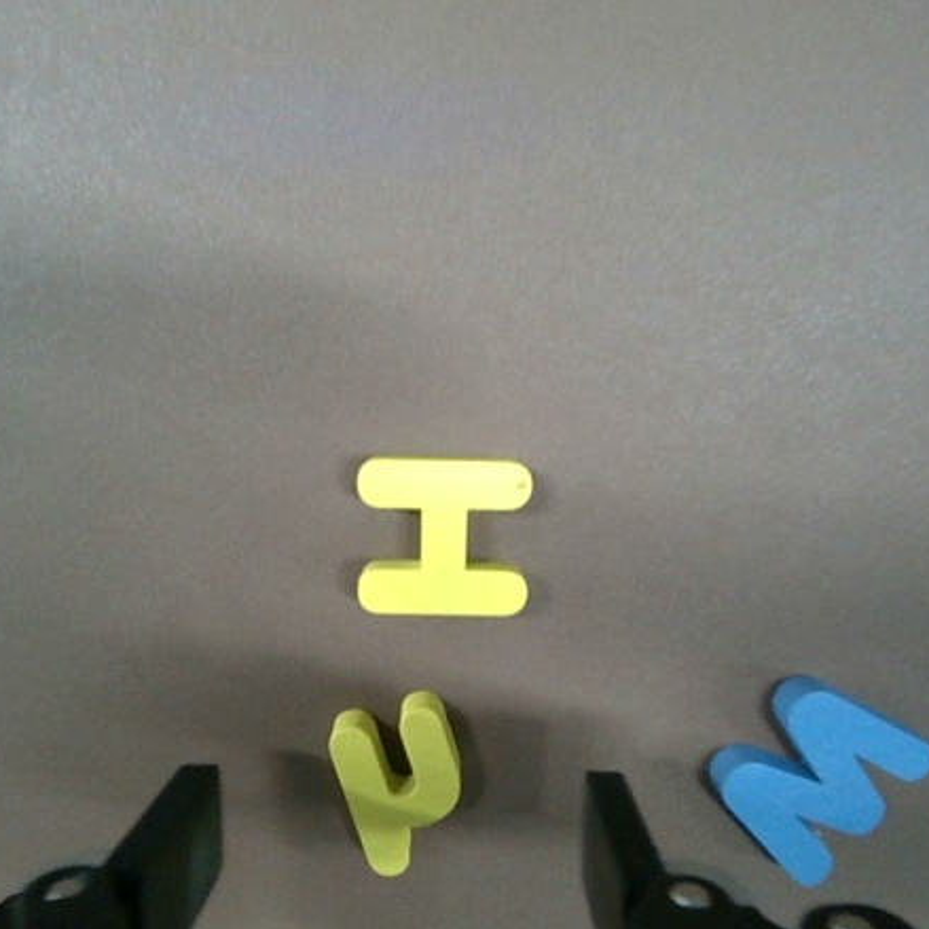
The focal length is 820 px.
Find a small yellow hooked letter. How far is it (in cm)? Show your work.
Location: (392, 777)
Edges: (347, 801), (459, 764)
Apparent span = √((459 − 347)² + (801 − 764)²) = 118 px
Physical span ≈ 2.4 cm
Depth = focal length × physical span ÷ apparent span = 820 × 2.4 ÷ 118 = 16.7 cm
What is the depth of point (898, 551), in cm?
15.9
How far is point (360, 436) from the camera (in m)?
0.154
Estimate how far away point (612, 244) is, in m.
0.147
